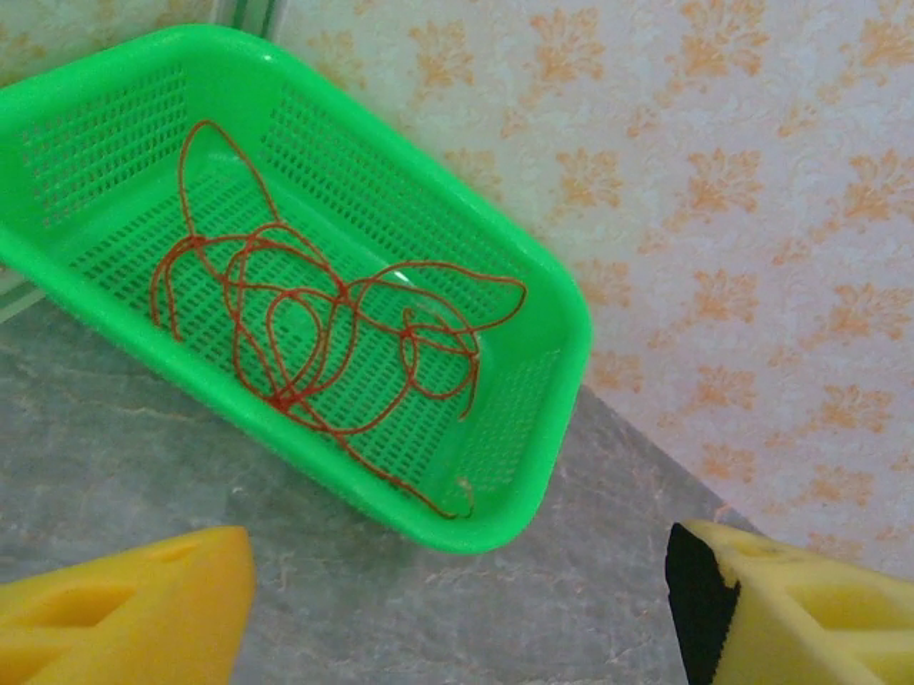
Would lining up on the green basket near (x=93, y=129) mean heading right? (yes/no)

no

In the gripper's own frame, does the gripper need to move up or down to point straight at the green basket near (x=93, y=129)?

Shift up.

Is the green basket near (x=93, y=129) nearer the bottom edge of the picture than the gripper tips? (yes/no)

No.

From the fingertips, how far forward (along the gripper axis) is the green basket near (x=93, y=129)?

Something like 11.7 inches.

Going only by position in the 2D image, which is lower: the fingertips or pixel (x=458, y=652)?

In the 2D image, pixel (x=458, y=652) appears lower than the fingertips.

